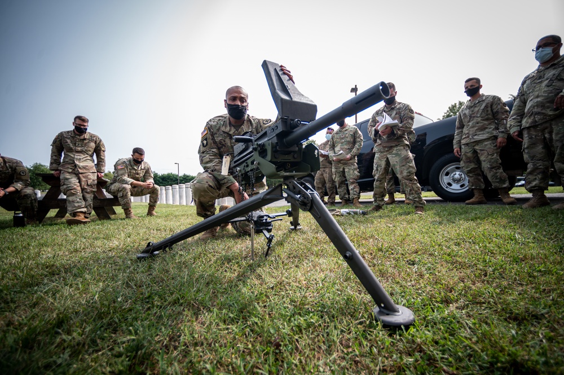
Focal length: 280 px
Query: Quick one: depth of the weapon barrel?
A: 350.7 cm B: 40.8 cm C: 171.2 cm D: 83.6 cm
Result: D
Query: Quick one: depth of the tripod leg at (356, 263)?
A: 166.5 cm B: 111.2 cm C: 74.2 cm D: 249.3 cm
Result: C
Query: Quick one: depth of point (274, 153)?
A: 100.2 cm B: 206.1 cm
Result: A
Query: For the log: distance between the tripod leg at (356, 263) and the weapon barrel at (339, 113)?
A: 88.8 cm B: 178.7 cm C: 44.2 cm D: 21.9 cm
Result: C
